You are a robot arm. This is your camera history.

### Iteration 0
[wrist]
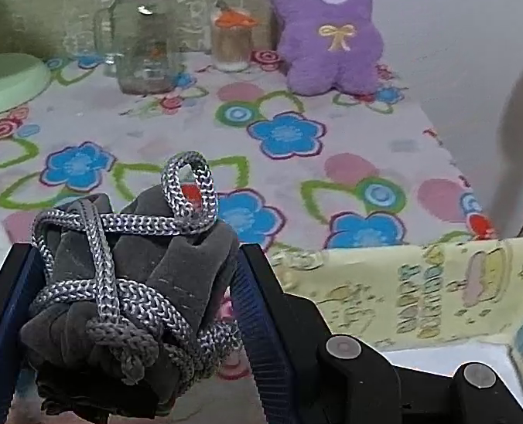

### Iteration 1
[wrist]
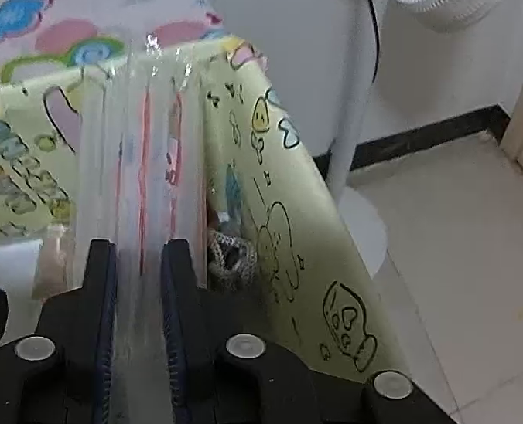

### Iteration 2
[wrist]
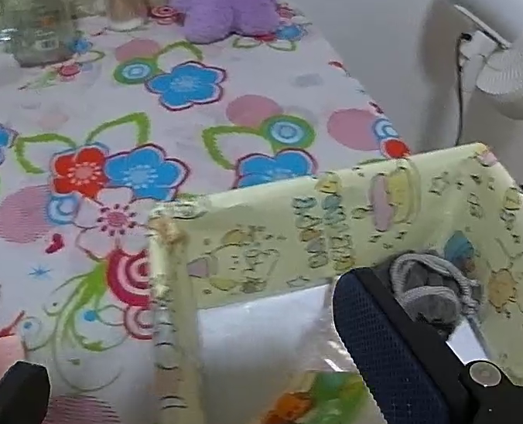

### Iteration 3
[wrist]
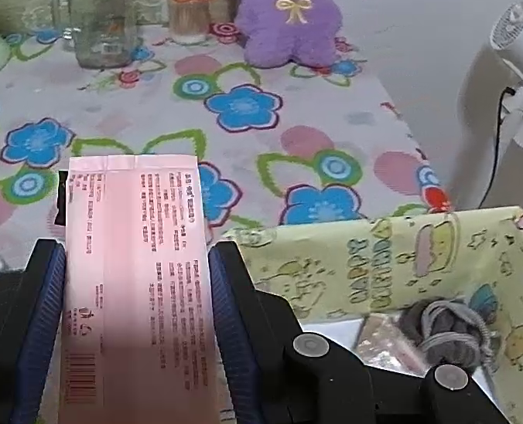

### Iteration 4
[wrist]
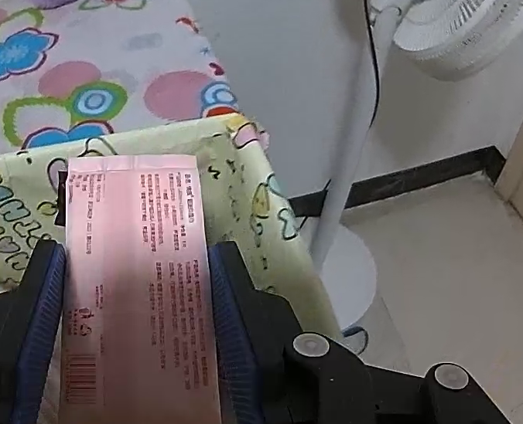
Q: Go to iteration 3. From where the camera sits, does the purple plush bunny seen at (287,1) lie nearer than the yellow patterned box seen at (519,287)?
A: No
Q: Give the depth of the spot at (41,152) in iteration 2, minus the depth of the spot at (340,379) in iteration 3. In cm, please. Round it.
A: 32 centimeters
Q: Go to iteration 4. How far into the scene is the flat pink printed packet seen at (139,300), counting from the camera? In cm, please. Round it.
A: Around 12 centimeters
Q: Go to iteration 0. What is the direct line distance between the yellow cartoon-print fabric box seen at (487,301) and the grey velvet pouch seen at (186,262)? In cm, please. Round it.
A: Around 23 centimeters
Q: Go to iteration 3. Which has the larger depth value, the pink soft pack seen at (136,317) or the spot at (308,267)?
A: The spot at (308,267)
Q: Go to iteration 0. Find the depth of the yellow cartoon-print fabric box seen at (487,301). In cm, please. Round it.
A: Around 27 centimeters
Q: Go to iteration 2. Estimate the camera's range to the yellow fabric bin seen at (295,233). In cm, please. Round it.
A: Around 25 centimeters
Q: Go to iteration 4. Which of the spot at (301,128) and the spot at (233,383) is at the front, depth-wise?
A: The spot at (233,383)
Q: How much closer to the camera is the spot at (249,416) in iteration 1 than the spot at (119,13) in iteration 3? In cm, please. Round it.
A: 44 centimeters
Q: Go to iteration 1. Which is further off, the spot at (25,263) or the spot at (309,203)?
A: The spot at (25,263)
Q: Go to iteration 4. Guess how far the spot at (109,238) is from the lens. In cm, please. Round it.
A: Around 12 centimeters
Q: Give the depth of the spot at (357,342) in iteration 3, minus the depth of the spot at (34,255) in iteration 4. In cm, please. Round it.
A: 19 centimeters
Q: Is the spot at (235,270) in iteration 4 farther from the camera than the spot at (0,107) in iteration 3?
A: No
